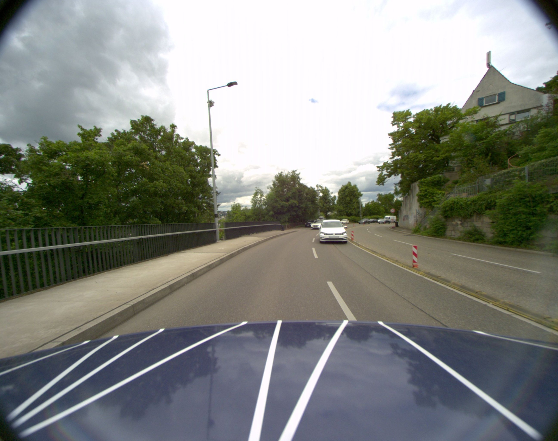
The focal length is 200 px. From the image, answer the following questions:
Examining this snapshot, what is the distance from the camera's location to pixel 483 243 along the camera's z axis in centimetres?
1079

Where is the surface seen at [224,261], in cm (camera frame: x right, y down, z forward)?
(-213, 149, 757)

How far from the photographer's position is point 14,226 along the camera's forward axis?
19.7 ft

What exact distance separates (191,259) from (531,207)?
14307 millimetres

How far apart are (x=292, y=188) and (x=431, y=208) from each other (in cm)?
2115

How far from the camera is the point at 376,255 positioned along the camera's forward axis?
29.0 feet

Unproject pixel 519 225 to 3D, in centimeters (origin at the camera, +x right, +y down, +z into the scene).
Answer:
(1057, 15, 866)

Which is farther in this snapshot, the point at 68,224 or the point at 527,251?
the point at 527,251

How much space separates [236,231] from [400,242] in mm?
12353

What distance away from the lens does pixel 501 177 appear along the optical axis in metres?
10.1

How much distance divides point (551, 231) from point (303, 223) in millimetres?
33006

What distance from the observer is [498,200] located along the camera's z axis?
971 centimetres

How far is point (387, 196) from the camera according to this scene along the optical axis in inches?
1412

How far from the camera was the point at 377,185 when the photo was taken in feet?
84.5

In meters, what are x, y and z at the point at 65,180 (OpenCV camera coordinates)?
(-6.76, -1.32, 6.17)

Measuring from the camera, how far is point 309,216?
45790mm

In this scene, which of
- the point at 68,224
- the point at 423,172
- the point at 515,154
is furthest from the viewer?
the point at 423,172

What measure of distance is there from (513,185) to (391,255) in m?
5.85

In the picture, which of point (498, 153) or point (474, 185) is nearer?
point (474, 185)

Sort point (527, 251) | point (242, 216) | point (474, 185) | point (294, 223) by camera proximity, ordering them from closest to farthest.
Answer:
point (527, 251) → point (474, 185) → point (242, 216) → point (294, 223)

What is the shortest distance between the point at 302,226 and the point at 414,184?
1952 cm

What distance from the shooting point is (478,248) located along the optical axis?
10.7 metres

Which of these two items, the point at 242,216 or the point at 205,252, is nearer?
the point at 205,252
